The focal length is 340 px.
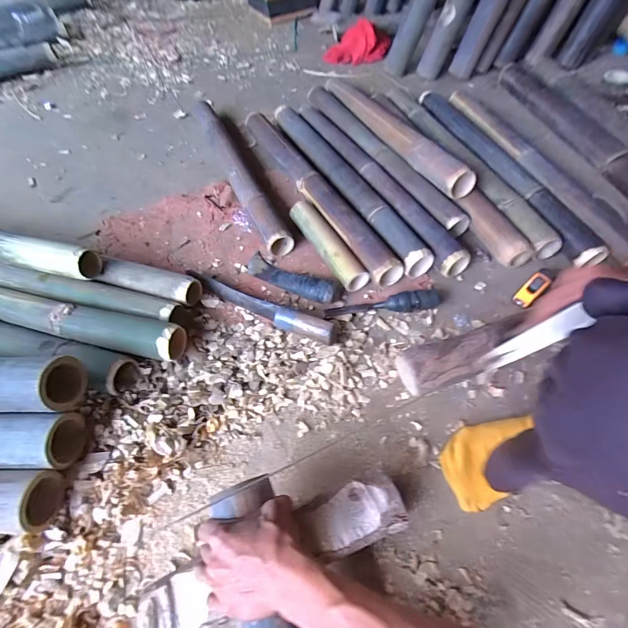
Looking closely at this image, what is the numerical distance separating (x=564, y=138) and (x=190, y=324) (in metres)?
0.942

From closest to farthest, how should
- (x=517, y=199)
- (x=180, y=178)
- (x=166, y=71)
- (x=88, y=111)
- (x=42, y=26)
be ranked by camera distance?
(x=517, y=199) → (x=180, y=178) → (x=88, y=111) → (x=166, y=71) → (x=42, y=26)

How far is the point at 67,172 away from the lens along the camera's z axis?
908 millimetres

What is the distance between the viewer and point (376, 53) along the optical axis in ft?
3.528

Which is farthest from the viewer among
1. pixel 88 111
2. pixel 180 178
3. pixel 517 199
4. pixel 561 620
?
pixel 88 111

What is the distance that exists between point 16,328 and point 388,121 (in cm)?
84.3

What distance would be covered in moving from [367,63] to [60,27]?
4.391 feet

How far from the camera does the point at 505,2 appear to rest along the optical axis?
2.809 ft

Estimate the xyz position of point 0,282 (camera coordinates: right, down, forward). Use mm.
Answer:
(-584, -59, 638)

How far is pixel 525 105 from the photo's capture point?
88.2 centimetres

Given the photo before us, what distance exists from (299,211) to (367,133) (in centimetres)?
29.7

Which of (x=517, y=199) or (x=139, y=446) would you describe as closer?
(x=139, y=446)

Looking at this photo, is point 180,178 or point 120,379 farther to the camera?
point 180,178

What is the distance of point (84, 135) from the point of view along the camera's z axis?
102.2cm

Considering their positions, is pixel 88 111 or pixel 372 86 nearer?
pixel 372 86

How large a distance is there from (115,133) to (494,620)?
1332 mm

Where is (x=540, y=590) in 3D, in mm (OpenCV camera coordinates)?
(264, 322, 399)

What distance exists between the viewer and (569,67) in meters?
0.960

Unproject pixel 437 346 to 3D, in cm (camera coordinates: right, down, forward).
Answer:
(18.3, 4.9, 50.7)

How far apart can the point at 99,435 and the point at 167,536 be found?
0.168 m

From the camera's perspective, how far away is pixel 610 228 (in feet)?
1.991

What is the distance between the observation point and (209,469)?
0.491 meters

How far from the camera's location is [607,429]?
13.6cm
